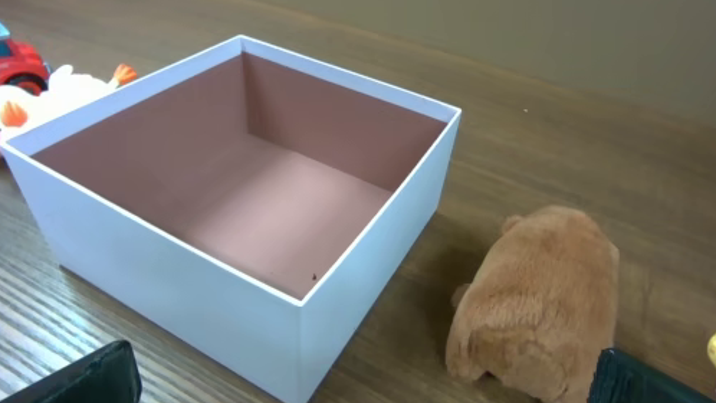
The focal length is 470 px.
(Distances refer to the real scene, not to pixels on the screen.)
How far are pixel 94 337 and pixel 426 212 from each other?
221mm

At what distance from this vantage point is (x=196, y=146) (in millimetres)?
362

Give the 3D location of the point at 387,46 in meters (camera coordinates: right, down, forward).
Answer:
(0.039, -0.202, 0.606)

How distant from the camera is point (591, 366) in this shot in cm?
22.7

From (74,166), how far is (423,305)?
0.23 meters

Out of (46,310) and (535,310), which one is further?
(46,310)

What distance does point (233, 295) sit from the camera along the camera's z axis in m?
0.20

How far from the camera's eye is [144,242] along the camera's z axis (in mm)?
220

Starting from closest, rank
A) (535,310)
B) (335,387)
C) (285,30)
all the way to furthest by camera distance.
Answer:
(535,310) < (335,387) < (285,30)

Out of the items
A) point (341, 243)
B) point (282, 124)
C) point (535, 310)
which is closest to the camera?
point (535, 310)

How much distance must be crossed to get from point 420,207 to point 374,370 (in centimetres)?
10.7

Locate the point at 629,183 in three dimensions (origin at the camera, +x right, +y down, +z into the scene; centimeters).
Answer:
(25.2, -1.7, 42.2)

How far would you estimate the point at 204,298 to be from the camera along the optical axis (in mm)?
220

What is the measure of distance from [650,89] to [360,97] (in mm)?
398

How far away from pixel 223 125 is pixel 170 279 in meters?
0.18

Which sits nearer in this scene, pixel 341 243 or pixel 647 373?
pixel 647 373

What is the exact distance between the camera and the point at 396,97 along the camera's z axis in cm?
32.6

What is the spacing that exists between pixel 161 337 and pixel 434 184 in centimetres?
19.5

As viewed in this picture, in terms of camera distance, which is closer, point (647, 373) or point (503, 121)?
point (647, 373)

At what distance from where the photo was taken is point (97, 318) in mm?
274

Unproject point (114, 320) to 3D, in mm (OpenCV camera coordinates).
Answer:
(-141, 69, 274)

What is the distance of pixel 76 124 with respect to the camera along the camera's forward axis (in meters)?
0.27

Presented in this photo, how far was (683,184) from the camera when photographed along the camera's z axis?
42.8 cm
